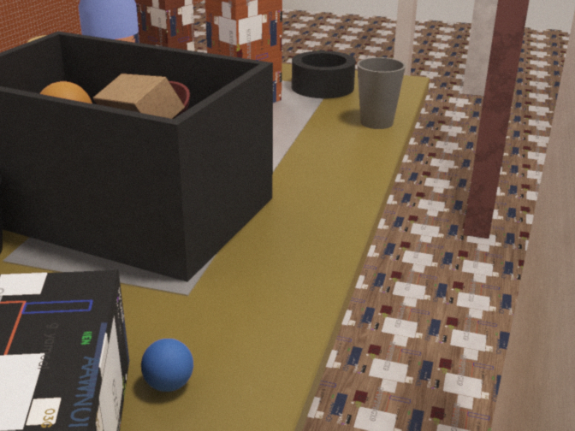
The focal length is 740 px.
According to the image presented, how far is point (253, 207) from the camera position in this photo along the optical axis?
85.2 centimetres

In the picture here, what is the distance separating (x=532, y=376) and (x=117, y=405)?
63.5 centimetres

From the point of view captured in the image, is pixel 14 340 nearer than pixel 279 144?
Yes

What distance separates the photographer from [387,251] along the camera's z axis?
2.538m

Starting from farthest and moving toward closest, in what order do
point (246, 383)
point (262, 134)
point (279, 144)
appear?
point (279, 144) → point (262, 134) → point (246, 383)

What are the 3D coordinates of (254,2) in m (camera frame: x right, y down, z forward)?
(-0.048, -0.312, 1.076)

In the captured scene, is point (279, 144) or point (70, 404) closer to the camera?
point (70, 404)

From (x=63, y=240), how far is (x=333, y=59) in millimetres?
638

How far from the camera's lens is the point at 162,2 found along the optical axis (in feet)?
4.193

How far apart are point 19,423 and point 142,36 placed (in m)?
1.022

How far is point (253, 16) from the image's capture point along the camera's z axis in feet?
3.559

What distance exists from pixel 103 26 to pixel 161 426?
584 mm

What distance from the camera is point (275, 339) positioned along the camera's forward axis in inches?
26.21

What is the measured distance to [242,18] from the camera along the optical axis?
1.070 meters

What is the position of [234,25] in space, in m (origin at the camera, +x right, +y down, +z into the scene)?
(-0.078, -0.276, 1.069)

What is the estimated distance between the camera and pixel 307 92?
1.205 metres

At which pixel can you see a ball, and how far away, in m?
(167, 364), 0.581 m

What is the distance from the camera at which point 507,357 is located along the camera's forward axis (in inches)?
58.17
